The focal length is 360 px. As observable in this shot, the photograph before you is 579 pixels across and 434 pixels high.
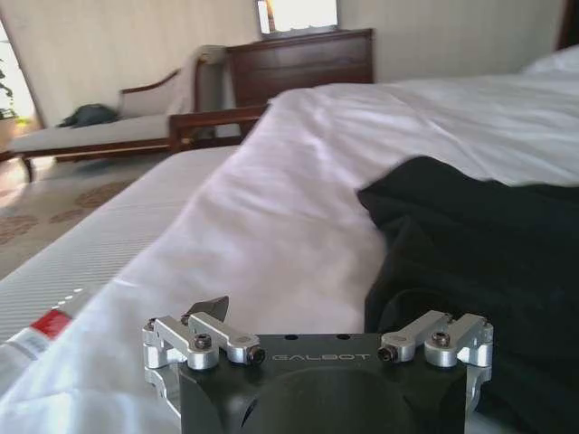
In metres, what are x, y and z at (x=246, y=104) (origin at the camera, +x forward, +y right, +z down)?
(2.979, -0.375, -0.984)

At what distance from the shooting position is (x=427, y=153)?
0.50 m

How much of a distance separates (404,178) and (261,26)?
324.9 cm

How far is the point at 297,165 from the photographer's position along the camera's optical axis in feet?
1.69

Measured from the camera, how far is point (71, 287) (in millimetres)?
630

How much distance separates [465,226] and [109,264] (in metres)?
0.64

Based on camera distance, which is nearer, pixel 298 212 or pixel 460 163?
pixel 298 212

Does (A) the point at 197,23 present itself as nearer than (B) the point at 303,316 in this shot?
No

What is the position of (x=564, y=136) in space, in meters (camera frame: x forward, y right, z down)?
(0.511, 0.394, -0.123)

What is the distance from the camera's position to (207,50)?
260.3 centimetres

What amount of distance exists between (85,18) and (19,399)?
157.45 inches

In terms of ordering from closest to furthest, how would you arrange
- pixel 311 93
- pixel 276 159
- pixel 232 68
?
pixel 276 159 < pixel 311 93 < pixel 232 68

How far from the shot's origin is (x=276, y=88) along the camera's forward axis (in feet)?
9.53

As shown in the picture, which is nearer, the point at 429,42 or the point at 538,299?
the point at 538,299

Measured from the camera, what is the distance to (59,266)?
0.71 meters

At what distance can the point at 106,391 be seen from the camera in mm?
177

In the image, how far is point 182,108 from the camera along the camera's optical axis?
2.84m

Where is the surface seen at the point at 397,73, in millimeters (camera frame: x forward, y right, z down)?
(3218, 960, -1345)

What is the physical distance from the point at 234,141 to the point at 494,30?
242.6cm

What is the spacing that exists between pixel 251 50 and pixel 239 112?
157.1 centimetres

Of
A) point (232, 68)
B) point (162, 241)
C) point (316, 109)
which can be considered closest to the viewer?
point (162, 241)

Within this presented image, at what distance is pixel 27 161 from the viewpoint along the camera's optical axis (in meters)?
3.10

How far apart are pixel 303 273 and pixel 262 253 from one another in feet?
0.15
